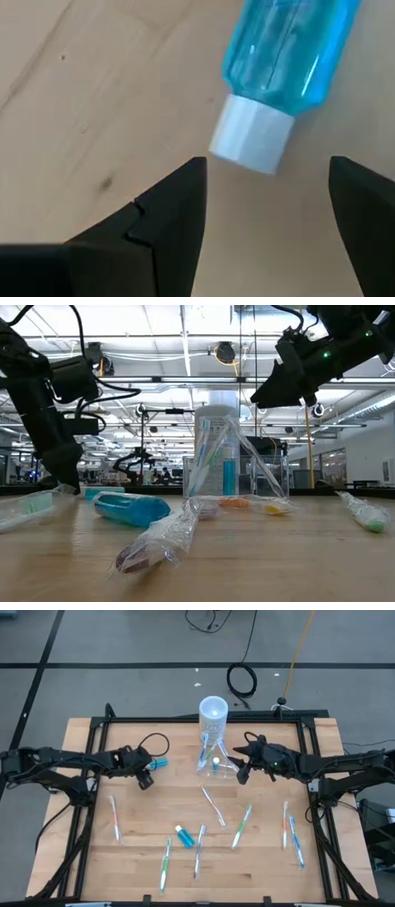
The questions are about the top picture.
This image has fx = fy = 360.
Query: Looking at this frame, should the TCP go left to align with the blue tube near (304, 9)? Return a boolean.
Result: false
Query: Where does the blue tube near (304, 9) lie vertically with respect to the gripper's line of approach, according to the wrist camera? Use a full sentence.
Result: Seen from the wrist camera, the blue tube near (304, 9) sits off the gripper axis vertically, at 5 centimeters up.
